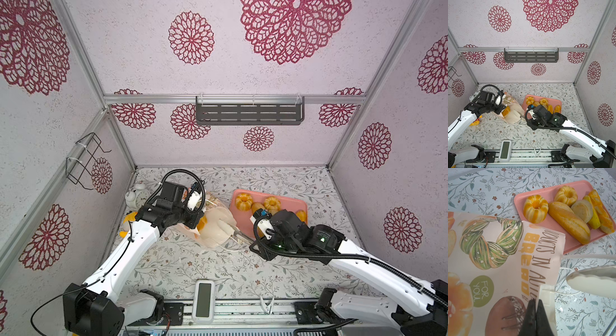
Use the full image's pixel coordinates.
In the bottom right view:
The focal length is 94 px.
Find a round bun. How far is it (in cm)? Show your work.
Position in the image: (581, 210)
Edges: (575, 202), (592, 216)
Span in pixels = √((592 − 575)² + (216 − 202)²) = 22 px
Real span ≈ 7.6 cm
Distance from the camera = focal length × real span ÷ span in pixels = 94 × 7.6 ÷ 22 = 32.5 cm
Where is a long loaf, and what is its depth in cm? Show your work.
Position in the image: (568, 221)
Edges: (550, 202), (589, 240)
Span in pixels = √((589 − 550)² + (240 − 202)²) = 54 px
Real span ≈ 19.2 cm
Distance from the camera = focal length × real span ÷ span in pixels = 94 × 19.2 ÷ 54 = 33.4 cm
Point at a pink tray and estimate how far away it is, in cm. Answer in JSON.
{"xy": [570, 245], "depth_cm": 35.3}
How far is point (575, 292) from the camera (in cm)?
31.3
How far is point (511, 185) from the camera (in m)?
0.39
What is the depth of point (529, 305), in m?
0.08
